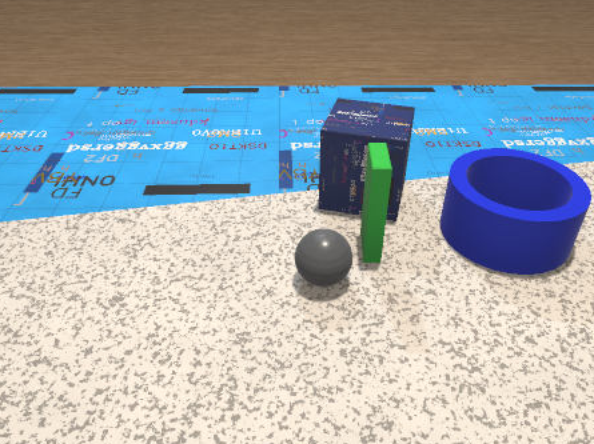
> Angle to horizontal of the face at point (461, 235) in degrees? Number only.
90
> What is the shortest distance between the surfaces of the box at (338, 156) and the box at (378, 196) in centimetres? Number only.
2.0
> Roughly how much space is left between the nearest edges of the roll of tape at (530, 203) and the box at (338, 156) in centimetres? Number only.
3.4
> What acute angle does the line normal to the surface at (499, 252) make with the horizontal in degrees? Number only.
0
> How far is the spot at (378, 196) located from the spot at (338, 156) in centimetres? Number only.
6.8
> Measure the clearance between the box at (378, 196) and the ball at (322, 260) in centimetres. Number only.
1.5
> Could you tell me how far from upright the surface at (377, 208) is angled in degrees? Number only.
0
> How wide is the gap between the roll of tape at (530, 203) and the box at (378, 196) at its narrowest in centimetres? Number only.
5.3
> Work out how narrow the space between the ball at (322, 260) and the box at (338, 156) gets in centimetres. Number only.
6.1
